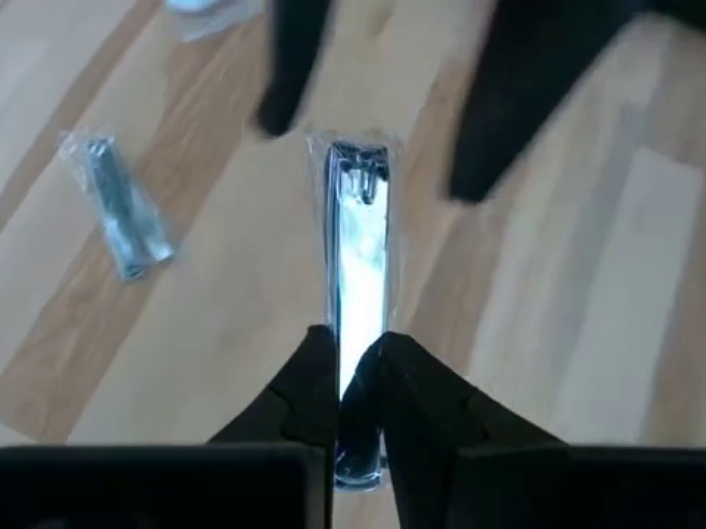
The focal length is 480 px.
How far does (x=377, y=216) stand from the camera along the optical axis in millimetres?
114

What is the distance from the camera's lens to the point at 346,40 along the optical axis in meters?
0.305

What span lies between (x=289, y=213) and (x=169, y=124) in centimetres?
9.0

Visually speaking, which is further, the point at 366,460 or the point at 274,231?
the point at 274,231

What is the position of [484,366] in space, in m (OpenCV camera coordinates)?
(0.069, 0.055, 0.261)

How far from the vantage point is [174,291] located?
0.248 m

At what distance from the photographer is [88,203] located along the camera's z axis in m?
0.254

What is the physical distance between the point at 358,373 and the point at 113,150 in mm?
224

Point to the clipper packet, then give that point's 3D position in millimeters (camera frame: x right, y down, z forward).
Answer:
[356, 237], at (1, -6, 111)

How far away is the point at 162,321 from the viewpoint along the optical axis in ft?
0.797

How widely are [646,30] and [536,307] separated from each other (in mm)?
216

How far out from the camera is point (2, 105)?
0.857 ft

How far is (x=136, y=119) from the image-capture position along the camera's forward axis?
27.1cm

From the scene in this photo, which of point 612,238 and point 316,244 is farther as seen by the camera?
point 612,238

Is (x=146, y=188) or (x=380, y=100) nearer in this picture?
(x=146, y=188)

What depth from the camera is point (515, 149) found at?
0.276 ft

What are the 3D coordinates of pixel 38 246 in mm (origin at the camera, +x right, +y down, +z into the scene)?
(-170, -10, 244)

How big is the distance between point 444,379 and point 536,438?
0.064 ft
